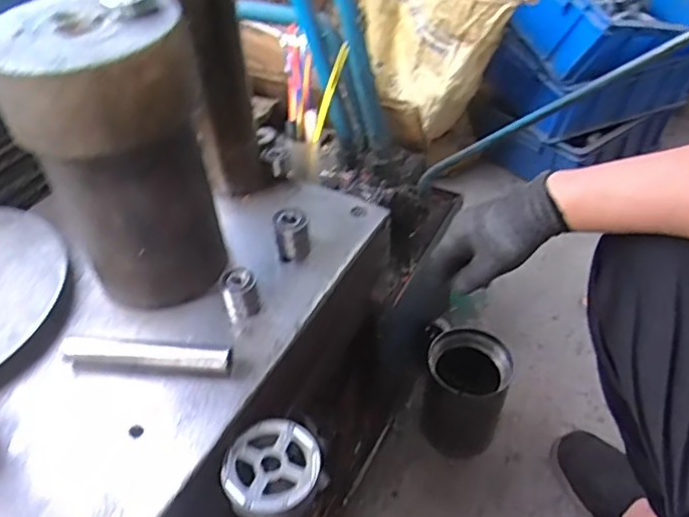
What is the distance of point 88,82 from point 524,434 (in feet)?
2.676

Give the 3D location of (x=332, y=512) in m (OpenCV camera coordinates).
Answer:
(-0.017, 0.363, 0.835)

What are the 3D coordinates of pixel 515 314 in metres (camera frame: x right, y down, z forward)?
(0.327, 0.107, 1.125)

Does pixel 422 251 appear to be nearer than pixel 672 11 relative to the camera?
Yes

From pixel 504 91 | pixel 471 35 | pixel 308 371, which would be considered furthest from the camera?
pixel 504 91

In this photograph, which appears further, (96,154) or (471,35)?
(471,35)

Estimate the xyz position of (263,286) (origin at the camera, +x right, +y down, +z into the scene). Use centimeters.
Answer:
(-8.2, 2.8, 58.7)

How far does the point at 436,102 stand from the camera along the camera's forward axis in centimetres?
116.7

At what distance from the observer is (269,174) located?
695 mm

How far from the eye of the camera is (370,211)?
65.2 centimetres

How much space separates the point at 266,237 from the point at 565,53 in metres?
0.833

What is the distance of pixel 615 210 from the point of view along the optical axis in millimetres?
525

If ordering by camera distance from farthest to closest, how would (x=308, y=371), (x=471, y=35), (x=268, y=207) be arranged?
(x=471, y=35) → (x=308, y=371) → (x=268, y=207)

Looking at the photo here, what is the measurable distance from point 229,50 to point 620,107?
3.272 ft

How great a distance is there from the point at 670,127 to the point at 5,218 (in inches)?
65.32

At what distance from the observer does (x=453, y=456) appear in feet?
3.069

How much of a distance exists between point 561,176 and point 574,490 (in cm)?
53.7

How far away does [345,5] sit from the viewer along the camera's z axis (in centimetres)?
67.4

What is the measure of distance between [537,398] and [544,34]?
2.284ft

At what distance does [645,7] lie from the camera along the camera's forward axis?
4.069 ft

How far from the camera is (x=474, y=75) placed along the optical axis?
3.578 ft

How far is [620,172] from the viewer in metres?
0.530

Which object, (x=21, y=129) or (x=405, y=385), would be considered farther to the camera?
(x=405, y=385)
